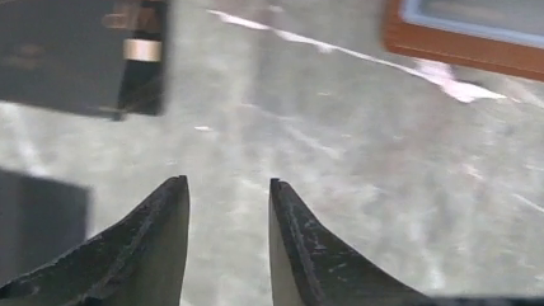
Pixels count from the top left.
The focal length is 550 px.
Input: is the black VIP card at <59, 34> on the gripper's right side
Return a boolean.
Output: false
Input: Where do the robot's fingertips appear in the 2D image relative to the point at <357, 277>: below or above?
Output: above
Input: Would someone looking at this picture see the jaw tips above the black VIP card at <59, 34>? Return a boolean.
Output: false
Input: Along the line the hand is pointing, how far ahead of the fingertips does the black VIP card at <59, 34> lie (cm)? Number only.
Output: 9.4
